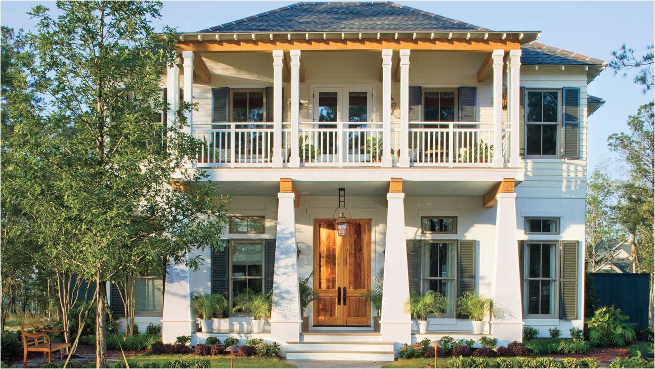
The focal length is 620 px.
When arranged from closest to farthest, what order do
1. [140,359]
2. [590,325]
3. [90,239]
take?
[90,239] → [140,359] → [590,325]

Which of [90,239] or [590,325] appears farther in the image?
[590,325]

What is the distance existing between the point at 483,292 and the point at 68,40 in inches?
415

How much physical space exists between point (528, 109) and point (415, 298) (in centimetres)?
539

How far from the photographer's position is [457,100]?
15.3 metres

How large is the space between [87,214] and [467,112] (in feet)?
30.6

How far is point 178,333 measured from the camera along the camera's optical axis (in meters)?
13.2

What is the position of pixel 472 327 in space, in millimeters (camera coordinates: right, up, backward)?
(3409, -3365, -14625)

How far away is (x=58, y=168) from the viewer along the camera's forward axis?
9.48 meters

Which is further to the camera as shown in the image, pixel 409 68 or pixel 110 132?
pixel 409 68

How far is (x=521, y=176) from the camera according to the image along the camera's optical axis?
13.1m

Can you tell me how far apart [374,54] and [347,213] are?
386 centimetres

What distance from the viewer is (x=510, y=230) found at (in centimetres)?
1316

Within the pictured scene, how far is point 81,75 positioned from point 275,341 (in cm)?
644

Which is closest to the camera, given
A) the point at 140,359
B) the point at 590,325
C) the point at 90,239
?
the point at 90,239

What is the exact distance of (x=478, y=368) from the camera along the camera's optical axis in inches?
447

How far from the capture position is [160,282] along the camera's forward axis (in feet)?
49.2

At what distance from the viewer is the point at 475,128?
1502 centimetres

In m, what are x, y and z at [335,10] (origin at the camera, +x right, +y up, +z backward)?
(0.20, 4.52, -16.16)

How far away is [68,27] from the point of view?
9828 millimetres

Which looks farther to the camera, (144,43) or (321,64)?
(321,64)

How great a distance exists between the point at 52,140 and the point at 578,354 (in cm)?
1114

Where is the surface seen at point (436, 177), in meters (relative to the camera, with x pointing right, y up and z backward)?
(2.31, 0.16, -13.19)
